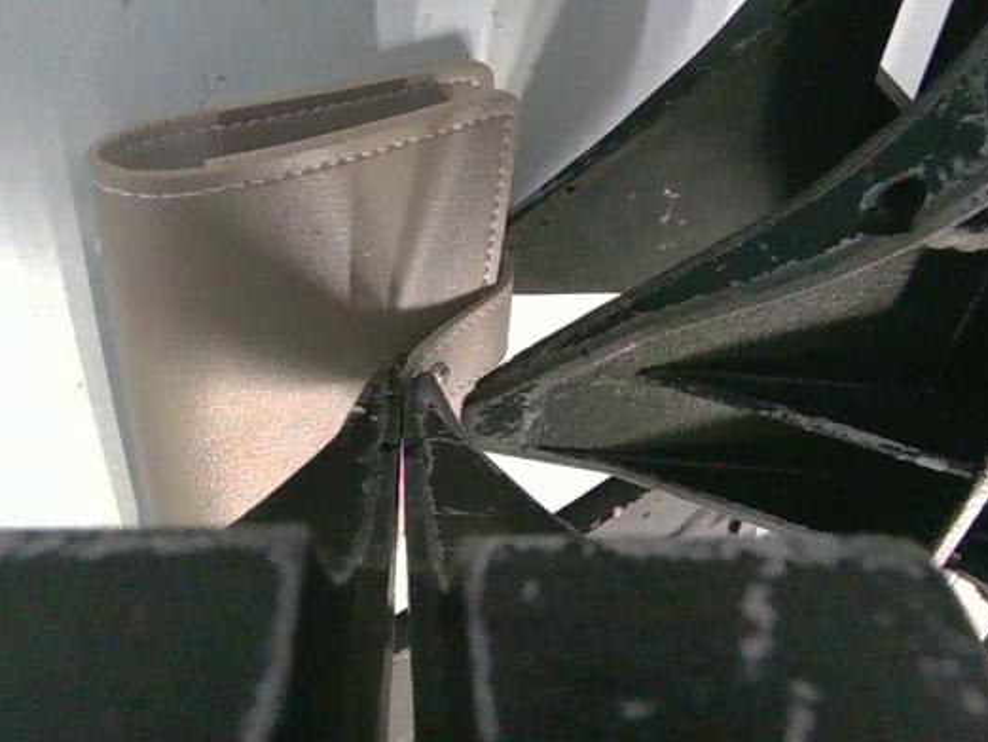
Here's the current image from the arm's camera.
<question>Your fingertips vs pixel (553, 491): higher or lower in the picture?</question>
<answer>Higher.</answer>
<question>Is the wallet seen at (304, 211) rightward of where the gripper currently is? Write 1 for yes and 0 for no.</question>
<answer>0</answer>
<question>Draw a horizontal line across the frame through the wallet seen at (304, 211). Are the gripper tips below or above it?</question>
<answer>Below.</answer>
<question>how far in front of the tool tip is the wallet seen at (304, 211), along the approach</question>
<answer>0.006 meters.</answer>
